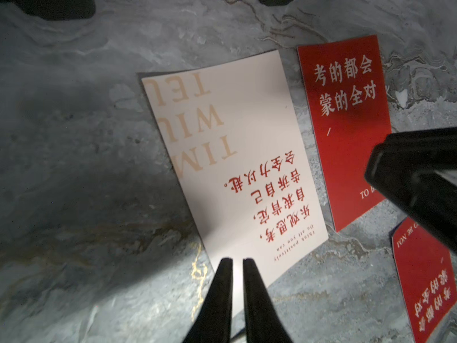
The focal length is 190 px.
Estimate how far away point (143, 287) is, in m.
0.11
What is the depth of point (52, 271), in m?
0.09
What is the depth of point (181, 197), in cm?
11.3
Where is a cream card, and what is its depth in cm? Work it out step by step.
Location: (224, 112)
Endpoints: (210, 67), (283, 272)
Apparent span = sqrt((283 - 210)**2 + (272 - 67)**2) = 218 px
Physical span ~ 14.3 cm
Depth = focal length * physical span / apparent span = 190 * 14.3 / 218 = 12.5 cm
